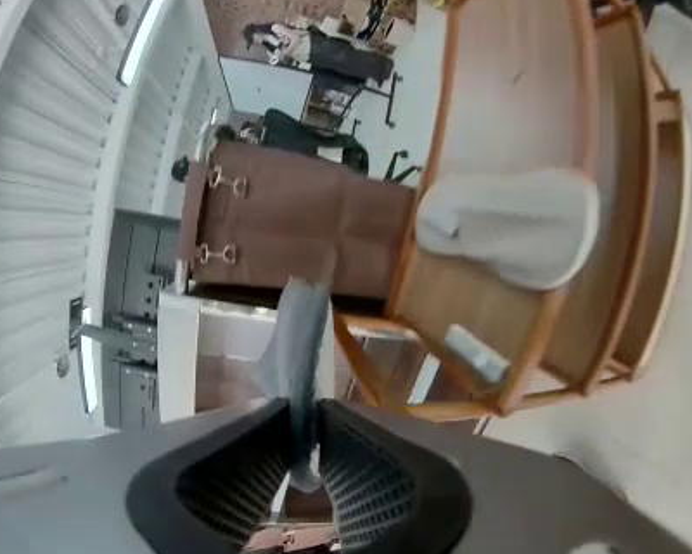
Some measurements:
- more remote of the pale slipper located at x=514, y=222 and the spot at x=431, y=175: The spot at x=431, y=175.
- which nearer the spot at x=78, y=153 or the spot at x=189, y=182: The spot at x=189, y=182.
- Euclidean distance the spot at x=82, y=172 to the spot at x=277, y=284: 276.4 centimeters.
